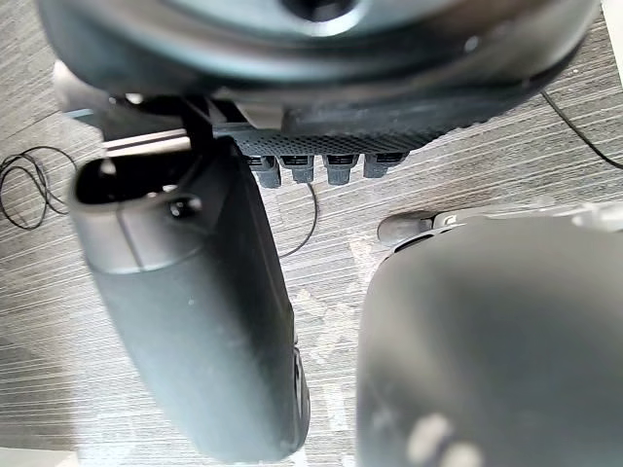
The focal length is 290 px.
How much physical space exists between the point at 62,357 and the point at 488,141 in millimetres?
1266

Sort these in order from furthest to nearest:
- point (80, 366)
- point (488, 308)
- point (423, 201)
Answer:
1. point (80, 366)
2. point (423, 201)
3. point (488, 308)

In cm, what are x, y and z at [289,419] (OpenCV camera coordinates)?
(-0.8, 5.0, 8.2)

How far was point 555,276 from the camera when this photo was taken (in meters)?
0.171

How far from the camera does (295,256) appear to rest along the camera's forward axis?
2.190 feet

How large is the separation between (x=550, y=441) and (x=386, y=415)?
0.074 meters

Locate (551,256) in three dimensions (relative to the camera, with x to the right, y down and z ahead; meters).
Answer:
(0.146, 0.011, 0.186)

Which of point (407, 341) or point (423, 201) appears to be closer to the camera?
point (407, 341)

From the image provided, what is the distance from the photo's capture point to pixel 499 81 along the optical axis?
56mm

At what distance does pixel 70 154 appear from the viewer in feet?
2.603

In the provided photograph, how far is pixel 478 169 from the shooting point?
0.564 metres

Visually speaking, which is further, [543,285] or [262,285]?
[543,285]

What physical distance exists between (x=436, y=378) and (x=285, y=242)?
0.535 metres

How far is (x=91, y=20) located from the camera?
44 mm

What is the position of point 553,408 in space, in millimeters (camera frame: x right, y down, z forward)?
(108, 77, 135)

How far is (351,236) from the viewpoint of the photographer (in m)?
0.632

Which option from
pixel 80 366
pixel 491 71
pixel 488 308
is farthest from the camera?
pixel 80 366

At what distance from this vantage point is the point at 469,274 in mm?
139

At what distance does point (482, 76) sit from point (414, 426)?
0.163 metres

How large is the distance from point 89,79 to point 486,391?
0.185 metres

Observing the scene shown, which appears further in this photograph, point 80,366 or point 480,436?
point 80,366

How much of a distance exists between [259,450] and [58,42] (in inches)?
3.93

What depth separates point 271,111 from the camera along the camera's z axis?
0.062 meters
